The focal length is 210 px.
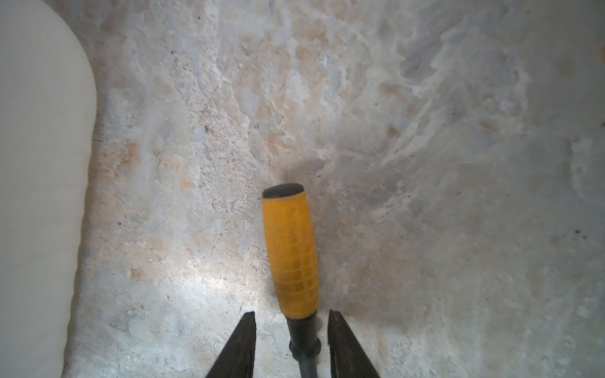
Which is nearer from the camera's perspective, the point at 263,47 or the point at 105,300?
the point at 263,47

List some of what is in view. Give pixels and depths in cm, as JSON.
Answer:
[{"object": "screwdriver", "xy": [292, 252], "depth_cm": 9.1}]

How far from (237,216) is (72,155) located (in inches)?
3.14

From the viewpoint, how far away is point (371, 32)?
0.094 metres

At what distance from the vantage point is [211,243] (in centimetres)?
11.4

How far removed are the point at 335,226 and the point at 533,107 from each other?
9.7 cm

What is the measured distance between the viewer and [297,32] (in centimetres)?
9.7

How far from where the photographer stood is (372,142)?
9.9 cm

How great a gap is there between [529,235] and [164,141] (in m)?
0.181

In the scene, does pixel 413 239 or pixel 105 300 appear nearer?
pixel 413 239

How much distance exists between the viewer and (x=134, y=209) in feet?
0.380

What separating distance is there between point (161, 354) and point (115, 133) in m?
0.120

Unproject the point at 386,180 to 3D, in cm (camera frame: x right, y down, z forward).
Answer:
(4.4, -0.7, 10.1)

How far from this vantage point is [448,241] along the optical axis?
0.333ft

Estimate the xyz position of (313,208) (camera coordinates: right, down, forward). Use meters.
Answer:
(0.009, 0.005, 0.106)

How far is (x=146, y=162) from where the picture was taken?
11.2cm

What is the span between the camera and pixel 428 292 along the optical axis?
0.346ft

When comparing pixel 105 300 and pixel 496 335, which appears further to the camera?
pixel 105 300
